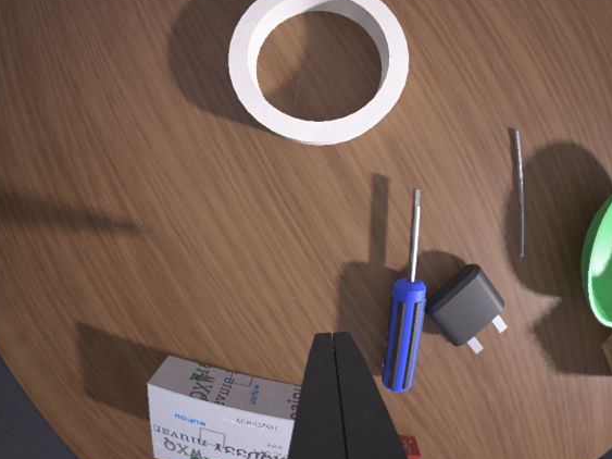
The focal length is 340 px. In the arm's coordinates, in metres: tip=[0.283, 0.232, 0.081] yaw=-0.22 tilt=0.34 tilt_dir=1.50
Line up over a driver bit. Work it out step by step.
Driver bit: pixel (520, 194)
Going straight down, the gripper lands at: (329, 289)
Offset right in the picture ≈ 0.127 m
Offset up in the picture ≈ 0.059 m
Picture right, in the arm's axes = (cos(yaw), sin(yaw)) = (cos(-0.22), sin(-0.22)) = (0.976, -0.218)
Picture up, in the arm's axes = (-sin(yaw), cos(yaw)) = (0.218, 0.976)
Move = offset right × picture right + offset up × picture up = 0.127 × (0.976, -0.218) + 0.059 × (0.218, 0.976) = (0.137, 0.030) m
Target = tip + move = (0.283, 0.232) + (0.137, 0.030) = (0.420, 0.262) m
Distance to move = √(0.137² + 0.030²) = 0.140 m
Lined up before the move (within 0.02 m)? 0.140 ≥ 0.02, so no
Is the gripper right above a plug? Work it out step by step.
Plug: pixel (465, 307)
Going straight down, the gripper lands at: (329, 289)
Offset right in the picture ≈ 0.084 m
Offset up in the picture ≈ -0.009 m
Picture right, in the arm's axes = (cos(yaw), sin(yaw)) = (cos(-0.22), sin(-0.22)) = (0.976, -0.218)
Picture up, in the arm's axes = (-sin(yaw), cos(yaw)) = (0.218, 0.976)
Move = offset right × picture right + offset up × picture up = 0.084 × (0.976, -0.218) + (-0.009) × (0.218, 0.976) = (0.080, -0.027) m
Target = tip + move = (0.283, 0.232) + (0.080, -0.027) = (0.363, 0.205) m
Distance to move = √(0.080² + (-0.027)²) = 0.084 m
Lined up (within 0.02 m)? 0.084 ≥ 0.02, so no
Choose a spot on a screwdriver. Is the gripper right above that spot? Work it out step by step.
Screwdriver: pixel (406, 317)
Going straight down, the gripper lands at: (329, 289)
Offset right in the picture ≈ 0.045 m
Offset up in the picture ≈ -0.012 m
Picture right, in the arm's axes = (cos(yaw), sin(yaw)) = (cos(-0.22), sin(-0.22)) = (0.976, -0.218)
Picture up, in the arm's axes = (-sin(yaw), cos(yaw)) = (0.218, 0.976)
Move = offset right × picture right + offset up × picture up = 0.045 × (0.976, -0.218) + (-0.012) × (0.218, 0.976) = (0.041, -0.022) m
Target = tip + move = (0.283, 0.232) + (0.041, -0.022) = (0.324, 0.210) m
Distance to move = √(0.041² + (-0.022)²) = 0.047 m
Lined up (within 0.02 m)? 0.047 ≥ 0.02, so no
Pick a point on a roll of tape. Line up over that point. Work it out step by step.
Roll of tape: pixel (308, 1)
Going straight down, the gripper lands at: (329, 289)
Offset right in the picture ≈ -0.008 m
Offset up in the picture ≈ 0.174 m
Picture right, in the arm's axes = (cos(yaw), sin(yaw)) = (cos(-0.22), sin(-0.22)) = (0.976, -0.218)
Picture up, in the arm's axes = (-sin(yaw), cos(yaw)) = (0.218, 0.976)
Move = offset right × picture right + offset up × picture up = -0.008 × (0.976, -0.218) + 0.174 × (0.218, 0.976) = (0.030, 0.172) m
Target = tip + move = (0.283, 0.232) + (0.030, 0.172) = (0.313, 0.404) m
Distance to move = √(0.030² + 0.172²) = 0.175 m
Lined up before the move (within 0.02 m)? 0.175 ≥ 0.02, so no
